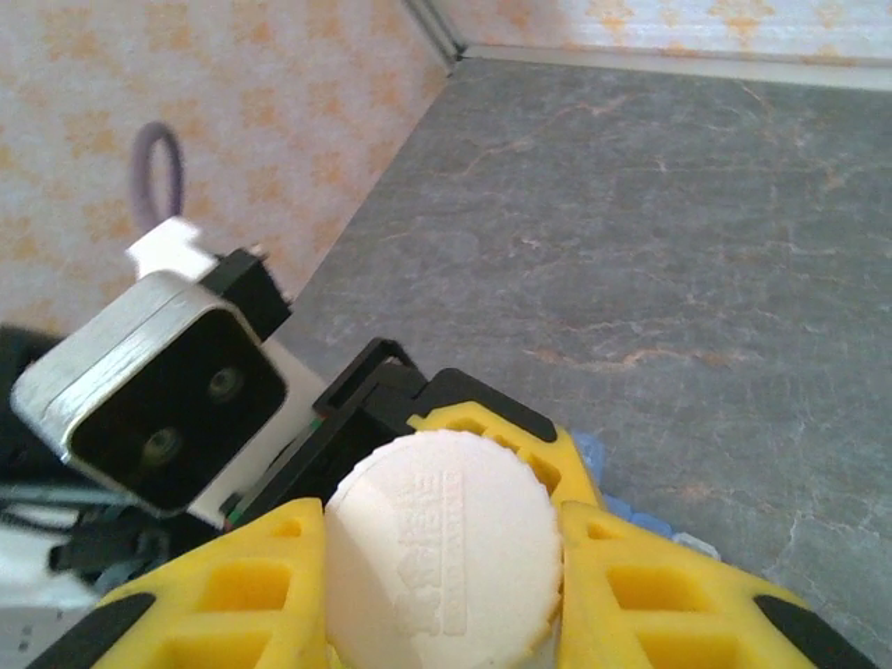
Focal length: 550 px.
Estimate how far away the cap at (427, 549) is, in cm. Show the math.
Physical span ≈ 3.3 cm
Endpoints: (326, 549), (560, 549)
Apparent span = 560 − 326 = 234 px
Distance = focal length × physical span ÷ apparent span = 550 × 3.3 ÷ 234 = 7.8 cm
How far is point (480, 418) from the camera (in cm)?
14.7
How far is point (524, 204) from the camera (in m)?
0.578
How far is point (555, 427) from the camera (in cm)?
14.3
